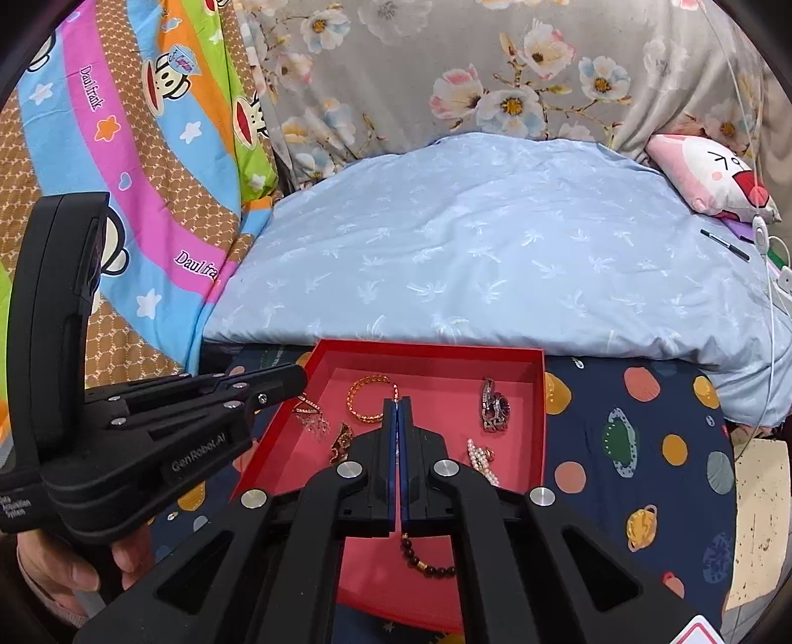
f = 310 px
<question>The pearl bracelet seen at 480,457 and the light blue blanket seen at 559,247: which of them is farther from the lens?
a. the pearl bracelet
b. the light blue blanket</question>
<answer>b</answer>
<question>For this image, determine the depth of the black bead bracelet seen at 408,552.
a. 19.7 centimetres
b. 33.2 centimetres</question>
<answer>a</answer>
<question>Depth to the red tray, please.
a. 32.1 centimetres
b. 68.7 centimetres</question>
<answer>a</answer>
